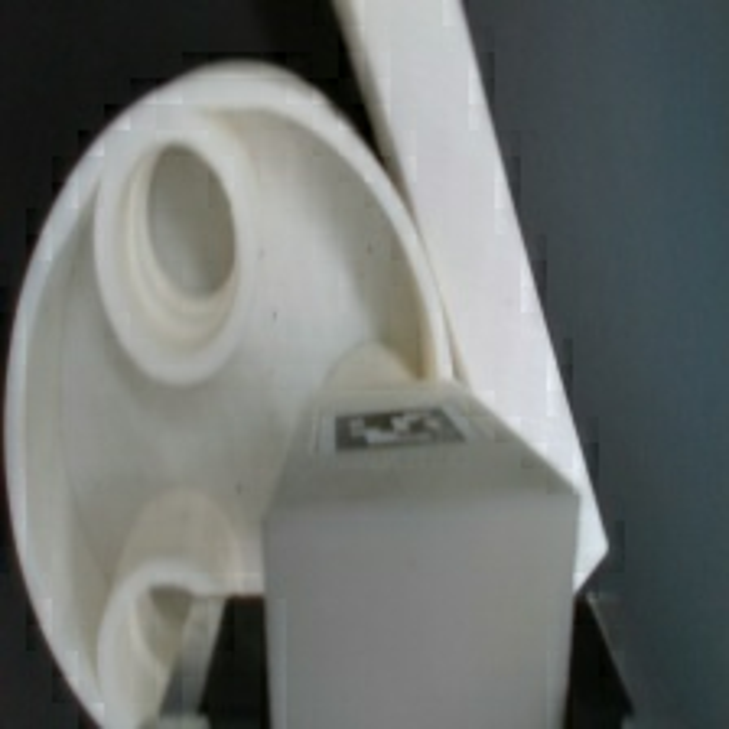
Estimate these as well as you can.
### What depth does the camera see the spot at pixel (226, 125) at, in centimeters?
Around 12.1 centimeters.

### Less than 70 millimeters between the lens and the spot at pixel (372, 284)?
no

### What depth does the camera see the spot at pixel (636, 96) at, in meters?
I'd say 0.154 meters.

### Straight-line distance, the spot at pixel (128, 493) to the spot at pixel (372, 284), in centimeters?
Approximately 7.2 centimeters.

